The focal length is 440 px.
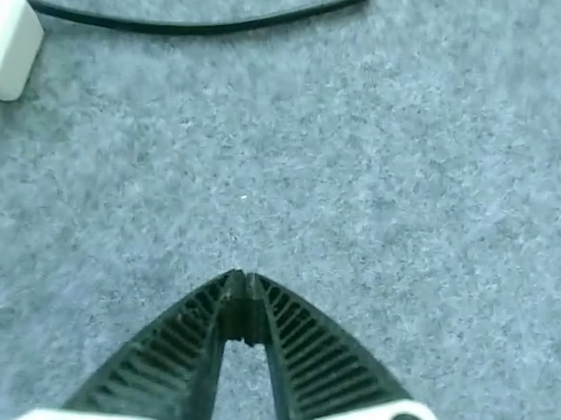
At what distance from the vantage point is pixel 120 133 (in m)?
0.149

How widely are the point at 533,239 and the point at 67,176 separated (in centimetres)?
17.2

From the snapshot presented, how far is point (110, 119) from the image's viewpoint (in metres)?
0.149

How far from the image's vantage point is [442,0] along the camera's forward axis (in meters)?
0.171

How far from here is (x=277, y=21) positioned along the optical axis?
15.8cm

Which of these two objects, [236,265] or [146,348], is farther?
[236,265]

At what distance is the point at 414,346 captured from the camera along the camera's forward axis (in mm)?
159

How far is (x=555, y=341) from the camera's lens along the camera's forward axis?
0.167 m

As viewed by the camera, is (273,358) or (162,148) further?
(162,148)

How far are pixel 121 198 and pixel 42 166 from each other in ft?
0.090

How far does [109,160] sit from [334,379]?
0.105 m

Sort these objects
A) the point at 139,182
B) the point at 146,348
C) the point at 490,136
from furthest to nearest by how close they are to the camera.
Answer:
the point at 490,136 → the point at 139,182 → the point at 146,348

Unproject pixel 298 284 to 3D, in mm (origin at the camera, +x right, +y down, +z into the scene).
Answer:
(7, 26, 155)

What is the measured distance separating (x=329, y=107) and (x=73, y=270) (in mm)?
105

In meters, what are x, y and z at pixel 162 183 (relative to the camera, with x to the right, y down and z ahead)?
(-0.040, -0.009, 0.150)

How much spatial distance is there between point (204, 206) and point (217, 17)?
0.224 ft

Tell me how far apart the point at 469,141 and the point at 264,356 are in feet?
0.365

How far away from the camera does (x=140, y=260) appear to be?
147 millimetres

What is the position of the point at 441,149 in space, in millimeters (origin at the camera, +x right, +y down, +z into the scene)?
(61, -23, 167)

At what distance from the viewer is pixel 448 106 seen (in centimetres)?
16.8

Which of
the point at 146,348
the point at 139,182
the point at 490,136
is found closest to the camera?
the point at 146,348

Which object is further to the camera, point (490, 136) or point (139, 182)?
point (490, 136)

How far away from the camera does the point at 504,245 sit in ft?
0.550
